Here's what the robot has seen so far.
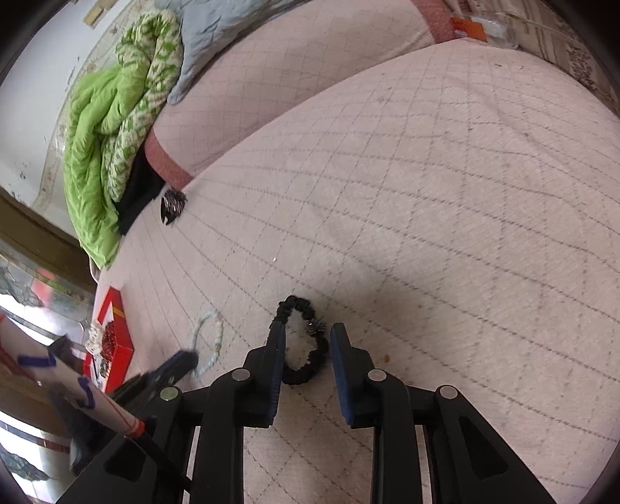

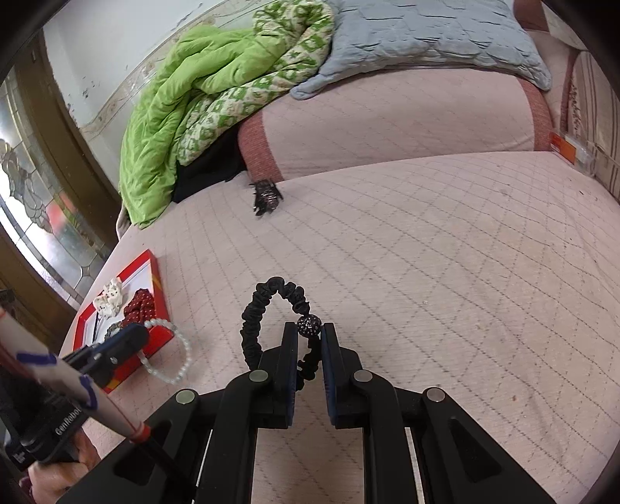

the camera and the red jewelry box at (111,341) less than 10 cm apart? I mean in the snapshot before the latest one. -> no
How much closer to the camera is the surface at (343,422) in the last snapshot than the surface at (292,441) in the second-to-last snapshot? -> 6.7 cm
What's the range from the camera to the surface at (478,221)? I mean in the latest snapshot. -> 23.9 cm
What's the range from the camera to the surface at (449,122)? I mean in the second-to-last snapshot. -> 16.7 cm
